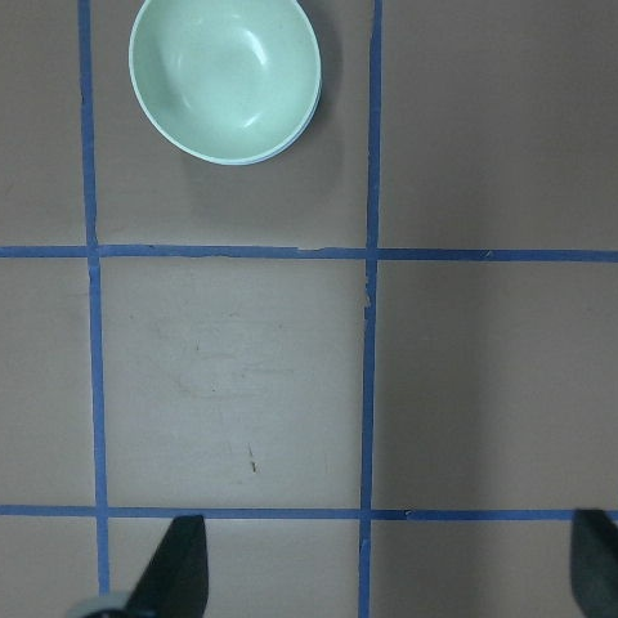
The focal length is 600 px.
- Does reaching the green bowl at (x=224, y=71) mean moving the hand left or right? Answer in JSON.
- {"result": "left"}
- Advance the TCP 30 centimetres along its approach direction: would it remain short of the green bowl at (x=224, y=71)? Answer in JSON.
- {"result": true}
